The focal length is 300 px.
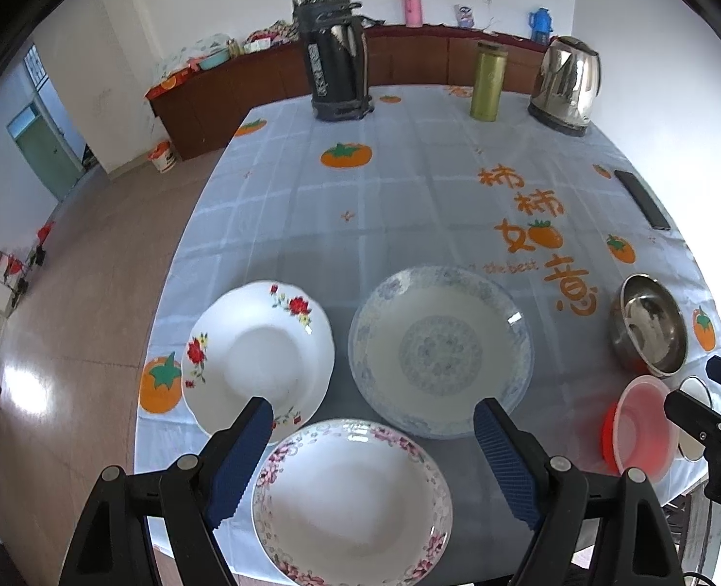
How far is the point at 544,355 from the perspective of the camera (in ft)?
0.879

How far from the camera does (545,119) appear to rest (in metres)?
0.512

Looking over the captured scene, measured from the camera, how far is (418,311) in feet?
1.004

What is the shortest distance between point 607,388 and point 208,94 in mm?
2776

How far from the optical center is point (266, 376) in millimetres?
293

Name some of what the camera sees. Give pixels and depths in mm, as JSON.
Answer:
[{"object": "pink-flowered white plate", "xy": [352, 510], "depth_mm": 216}]

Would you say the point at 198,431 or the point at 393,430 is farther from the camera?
the point at 198,431

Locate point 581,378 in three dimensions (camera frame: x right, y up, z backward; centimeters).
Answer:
(23.8, -8.7, -24.7)

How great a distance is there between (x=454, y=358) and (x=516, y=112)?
64.5 centimetres

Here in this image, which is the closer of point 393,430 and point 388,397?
point 393,430

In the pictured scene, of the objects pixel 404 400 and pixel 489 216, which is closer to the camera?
pixel 404 400

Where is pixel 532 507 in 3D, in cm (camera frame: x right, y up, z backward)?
(4.7, -5.7, -5.5)

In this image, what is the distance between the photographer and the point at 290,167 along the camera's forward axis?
0.486 metres

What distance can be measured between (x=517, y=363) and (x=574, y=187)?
1.213ft

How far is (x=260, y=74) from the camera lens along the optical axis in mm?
1718

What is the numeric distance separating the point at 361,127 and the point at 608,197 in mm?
495

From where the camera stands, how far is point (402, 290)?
0.309m

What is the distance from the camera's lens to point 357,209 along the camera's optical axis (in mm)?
405
